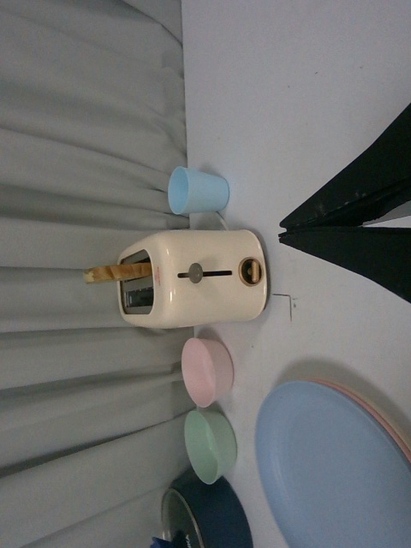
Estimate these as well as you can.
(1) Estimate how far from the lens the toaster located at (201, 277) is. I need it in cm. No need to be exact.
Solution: The depth is 40 cm.
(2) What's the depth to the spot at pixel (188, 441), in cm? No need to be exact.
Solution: 62 cm, roughly.
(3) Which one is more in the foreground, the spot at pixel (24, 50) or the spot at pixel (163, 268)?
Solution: The spot at pixel (163, 268), it seems.
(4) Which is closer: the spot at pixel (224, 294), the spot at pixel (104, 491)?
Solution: The nearer one is the spot at pixel (224, 294).
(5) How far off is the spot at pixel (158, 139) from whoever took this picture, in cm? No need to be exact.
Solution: The depth is 64 cm.
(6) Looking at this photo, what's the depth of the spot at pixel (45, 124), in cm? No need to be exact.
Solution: It's 53 cm away.
